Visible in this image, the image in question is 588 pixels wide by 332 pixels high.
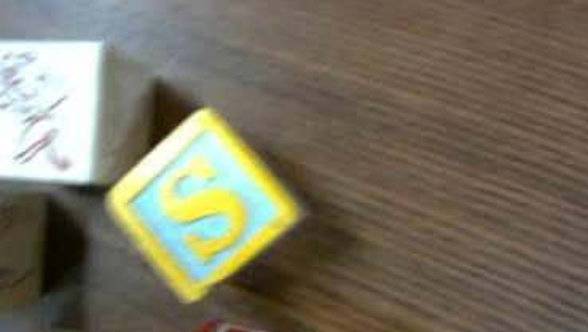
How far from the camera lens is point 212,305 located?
0.134 meters

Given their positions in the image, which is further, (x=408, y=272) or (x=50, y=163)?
(x=408, y=272)

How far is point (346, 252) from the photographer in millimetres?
131

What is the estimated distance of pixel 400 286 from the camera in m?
0.129

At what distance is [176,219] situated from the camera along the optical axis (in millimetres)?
105

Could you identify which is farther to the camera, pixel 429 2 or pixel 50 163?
pixel 429 2

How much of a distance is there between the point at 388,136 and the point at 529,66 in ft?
0.121

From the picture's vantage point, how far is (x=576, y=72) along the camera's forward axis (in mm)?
128

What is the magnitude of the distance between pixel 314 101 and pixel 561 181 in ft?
0.202

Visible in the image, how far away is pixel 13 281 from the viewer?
0.125 m

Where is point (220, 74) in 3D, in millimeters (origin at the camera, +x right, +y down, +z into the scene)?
(-20, -24, 137)

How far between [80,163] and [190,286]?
0.036 metres

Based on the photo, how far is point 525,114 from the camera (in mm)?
129

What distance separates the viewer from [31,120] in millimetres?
110

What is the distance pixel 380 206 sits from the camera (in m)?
0.131

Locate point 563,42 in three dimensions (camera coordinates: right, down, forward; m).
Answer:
(0.064, -0.029, 0.130)

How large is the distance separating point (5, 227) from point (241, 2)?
83 millimetres

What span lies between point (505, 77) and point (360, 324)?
0.229ft

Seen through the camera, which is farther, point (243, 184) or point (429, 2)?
point (429, 2)

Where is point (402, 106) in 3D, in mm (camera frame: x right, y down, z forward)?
(27, -15, 132)
